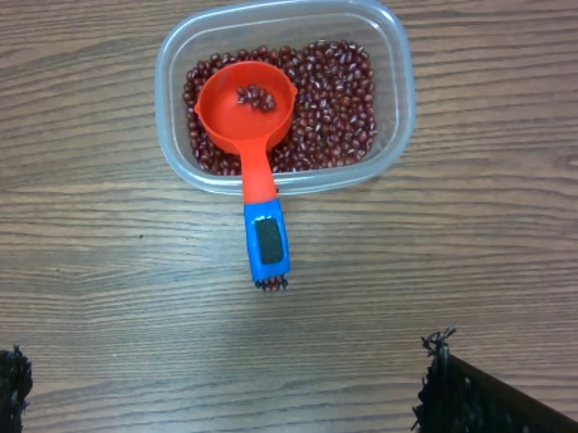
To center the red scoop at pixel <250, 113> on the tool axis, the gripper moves 13 millimeters right and 21 millimeters up.
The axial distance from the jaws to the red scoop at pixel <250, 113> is 232 millimeters.
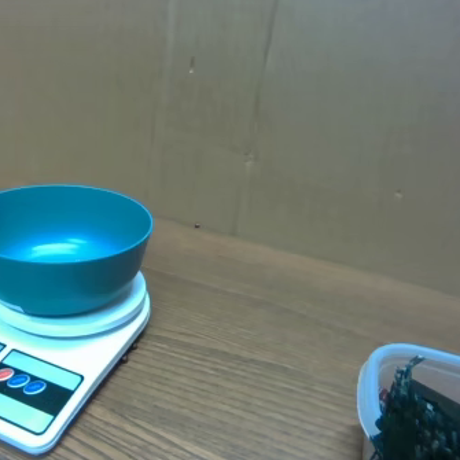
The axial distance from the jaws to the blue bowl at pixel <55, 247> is 339 millimeters.
